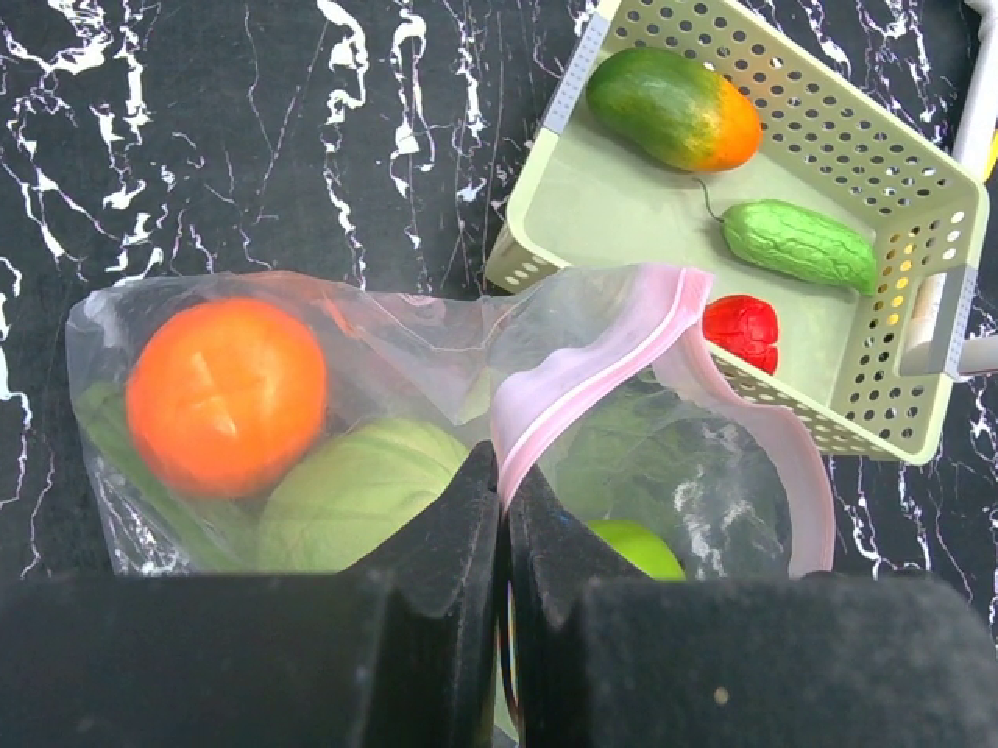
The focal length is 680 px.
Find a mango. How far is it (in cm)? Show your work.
Position in the image: (672, 106)
Edges: (649, 156), (702, 64)
Span in the image = √((702 - 649)² + (156 - 64)²) = 106 px
True span ≈ 6.2 cm
Depth = focal length · true span / span in the image = 680 · 6.2 / 106 = 39.8 cm
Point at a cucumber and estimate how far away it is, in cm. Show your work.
Position in the image: (797, 243)
Edges: (791, 276), (812, 211)
Span in the image = √((812 - 791)² + (276 - 211)²) = 68 px
True span ≈ 4.4 cm
Depth = focal length · true span / span in the image = 680 · 4.4 / 68 = 44.0 cm
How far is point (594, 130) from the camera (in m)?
0.445
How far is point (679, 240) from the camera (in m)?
0.456
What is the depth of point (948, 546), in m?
0.503
